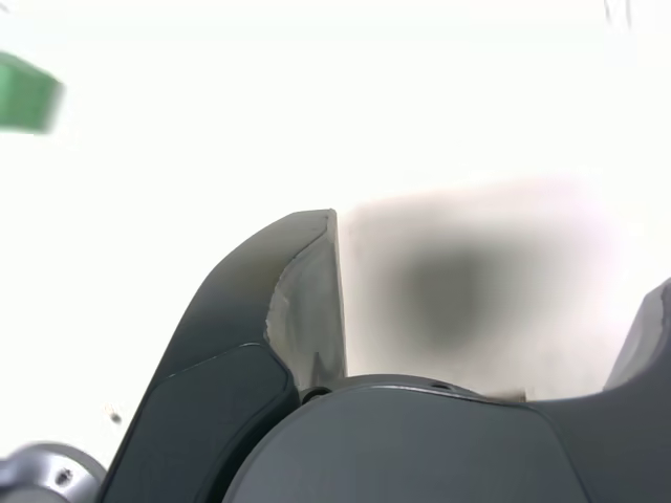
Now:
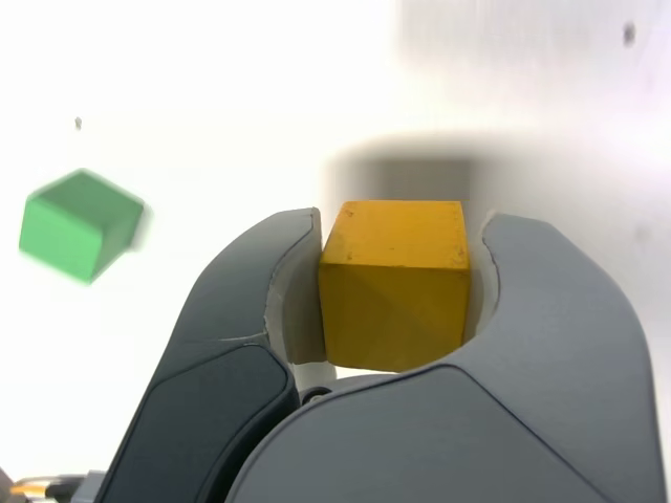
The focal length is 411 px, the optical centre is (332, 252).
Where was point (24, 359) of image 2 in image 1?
out of view
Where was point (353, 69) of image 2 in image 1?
out of view
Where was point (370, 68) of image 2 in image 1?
out of view
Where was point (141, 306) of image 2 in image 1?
[56, 199]
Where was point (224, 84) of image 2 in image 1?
out of view
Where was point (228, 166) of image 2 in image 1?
[134, 35]
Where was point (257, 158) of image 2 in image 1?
[158, 25]
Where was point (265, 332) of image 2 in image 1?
on the gripper
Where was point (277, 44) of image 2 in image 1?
out of view
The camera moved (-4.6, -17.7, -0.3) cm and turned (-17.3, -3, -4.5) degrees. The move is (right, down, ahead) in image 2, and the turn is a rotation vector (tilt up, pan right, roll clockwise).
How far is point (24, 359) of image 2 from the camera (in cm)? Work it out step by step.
In image 1: out of view, so can't triangulate
Depth by eye ≈ 32.7 cm
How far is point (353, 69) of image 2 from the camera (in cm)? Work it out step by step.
In image 1: out of view, so can't triangulate
Depth by eye ≈ 18.6 cm
